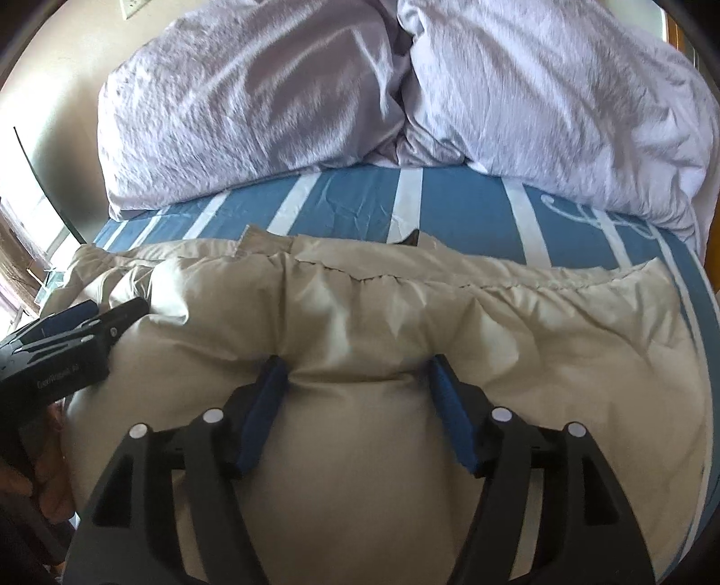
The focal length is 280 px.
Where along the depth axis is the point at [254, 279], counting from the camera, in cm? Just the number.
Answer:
11.4
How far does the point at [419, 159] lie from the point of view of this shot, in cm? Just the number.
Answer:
32.1
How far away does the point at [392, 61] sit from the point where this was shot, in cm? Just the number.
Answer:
23.7
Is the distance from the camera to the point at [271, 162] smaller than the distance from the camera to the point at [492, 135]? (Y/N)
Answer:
N.
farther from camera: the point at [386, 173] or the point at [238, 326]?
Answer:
point at [386, 173]
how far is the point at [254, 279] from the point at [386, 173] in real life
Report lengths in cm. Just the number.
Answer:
26.6
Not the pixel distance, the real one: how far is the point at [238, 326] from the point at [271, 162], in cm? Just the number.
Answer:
29.1
